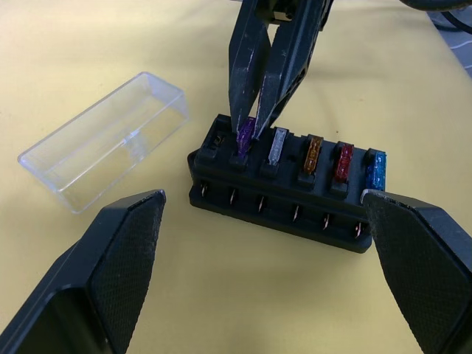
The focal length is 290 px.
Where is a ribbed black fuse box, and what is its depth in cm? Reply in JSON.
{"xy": [313, 206], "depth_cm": 13.6}
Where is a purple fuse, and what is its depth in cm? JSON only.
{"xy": [245, 136], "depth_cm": 13.9}
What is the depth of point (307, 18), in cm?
12.4
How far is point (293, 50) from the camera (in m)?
0.12
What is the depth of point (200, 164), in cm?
13.8
